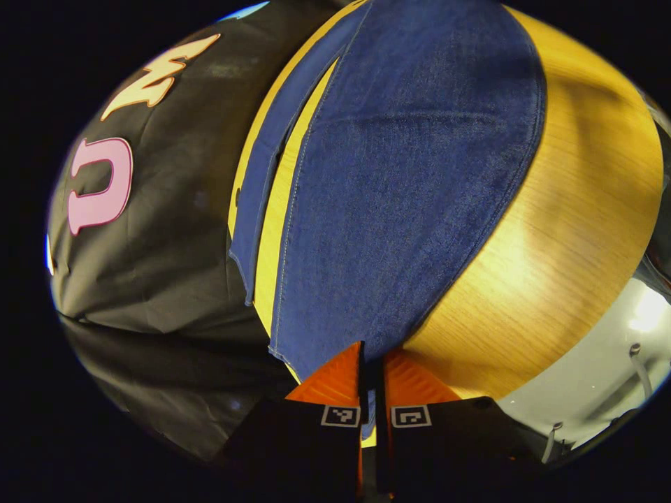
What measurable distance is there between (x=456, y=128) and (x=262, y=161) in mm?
327

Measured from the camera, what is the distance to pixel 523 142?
0.055 m

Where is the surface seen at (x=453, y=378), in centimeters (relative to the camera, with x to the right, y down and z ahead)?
(5.8, 7.6, 8.7)

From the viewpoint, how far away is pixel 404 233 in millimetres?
110

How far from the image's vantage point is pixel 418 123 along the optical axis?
0.098 metres

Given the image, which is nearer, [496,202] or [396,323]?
[496,202]

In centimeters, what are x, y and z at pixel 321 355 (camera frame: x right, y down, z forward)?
(-1.7, 10.8, 18.6)

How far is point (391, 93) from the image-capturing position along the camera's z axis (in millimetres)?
108

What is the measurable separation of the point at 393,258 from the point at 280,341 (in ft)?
0.699

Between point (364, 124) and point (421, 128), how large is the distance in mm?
50

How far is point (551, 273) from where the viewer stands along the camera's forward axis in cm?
5.3

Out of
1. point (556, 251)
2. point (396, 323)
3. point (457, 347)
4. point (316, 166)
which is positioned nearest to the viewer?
point (556, 251)

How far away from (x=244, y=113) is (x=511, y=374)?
82.1 cm

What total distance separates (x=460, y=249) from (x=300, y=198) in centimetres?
15.3

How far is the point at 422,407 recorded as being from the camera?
0.056m

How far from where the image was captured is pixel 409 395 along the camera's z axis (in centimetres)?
7.0

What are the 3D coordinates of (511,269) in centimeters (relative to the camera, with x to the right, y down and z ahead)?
(6.8, 0.8, 6.7)

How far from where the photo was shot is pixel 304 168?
0.195 m

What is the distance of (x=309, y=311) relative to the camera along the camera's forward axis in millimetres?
194

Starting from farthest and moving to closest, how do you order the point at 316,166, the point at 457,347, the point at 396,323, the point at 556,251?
the point at 316,166, the point at 396,323, the point at 457,347, the point at 556,251

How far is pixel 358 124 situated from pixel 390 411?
185 mm

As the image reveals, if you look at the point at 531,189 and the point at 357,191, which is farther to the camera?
the point at 357,191

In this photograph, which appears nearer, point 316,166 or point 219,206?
point 316,166
